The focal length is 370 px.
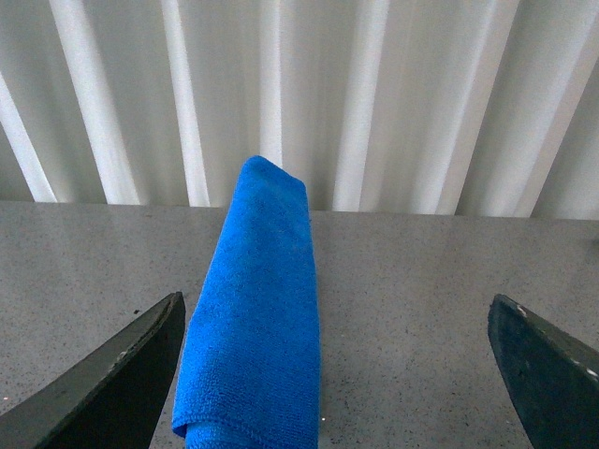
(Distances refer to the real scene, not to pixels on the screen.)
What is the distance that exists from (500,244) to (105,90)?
0.70 metres

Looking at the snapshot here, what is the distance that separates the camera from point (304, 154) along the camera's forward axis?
0.66 meters

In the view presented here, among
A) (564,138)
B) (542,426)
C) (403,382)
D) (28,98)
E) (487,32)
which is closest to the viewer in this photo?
(542,426)

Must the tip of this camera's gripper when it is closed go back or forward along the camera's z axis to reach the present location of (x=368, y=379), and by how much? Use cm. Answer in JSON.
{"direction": "forward", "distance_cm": 29.4}

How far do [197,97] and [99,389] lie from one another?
58.6 cm

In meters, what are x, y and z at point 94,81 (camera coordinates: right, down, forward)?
(-0.315, -0.228, 0.569)

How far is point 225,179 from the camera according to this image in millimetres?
693

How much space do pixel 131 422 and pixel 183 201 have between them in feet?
2.25

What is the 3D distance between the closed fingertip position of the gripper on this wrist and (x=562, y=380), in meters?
0.05

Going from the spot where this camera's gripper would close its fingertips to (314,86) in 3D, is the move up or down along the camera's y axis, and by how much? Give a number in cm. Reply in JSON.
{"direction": "up", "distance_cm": 25.1}

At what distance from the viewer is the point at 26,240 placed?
1.940 feet

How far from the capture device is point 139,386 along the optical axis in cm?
7.7

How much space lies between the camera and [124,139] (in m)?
0.63

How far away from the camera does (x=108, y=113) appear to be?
600mm

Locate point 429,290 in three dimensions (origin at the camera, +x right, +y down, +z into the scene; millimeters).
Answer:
(183, 86, 527)

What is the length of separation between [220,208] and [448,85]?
45.2cm

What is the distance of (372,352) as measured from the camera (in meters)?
0.43

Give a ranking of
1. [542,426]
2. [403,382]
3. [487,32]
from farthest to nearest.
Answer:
[487,32] → [403,382] → [542,426]

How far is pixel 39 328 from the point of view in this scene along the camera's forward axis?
438 millimetres

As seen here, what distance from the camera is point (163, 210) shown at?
0.70 metres

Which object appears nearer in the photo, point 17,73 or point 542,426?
point 542,426

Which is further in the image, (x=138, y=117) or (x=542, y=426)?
(x=138, y=117)

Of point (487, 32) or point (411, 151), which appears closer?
point (487, 32)

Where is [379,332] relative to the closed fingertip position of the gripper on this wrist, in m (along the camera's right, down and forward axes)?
(0.089, 0.104, 0.353)

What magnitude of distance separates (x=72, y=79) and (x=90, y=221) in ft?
0.76

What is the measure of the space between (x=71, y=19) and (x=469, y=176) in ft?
2.28

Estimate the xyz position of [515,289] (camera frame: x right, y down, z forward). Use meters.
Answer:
(0.313, 0.087, 0.537)
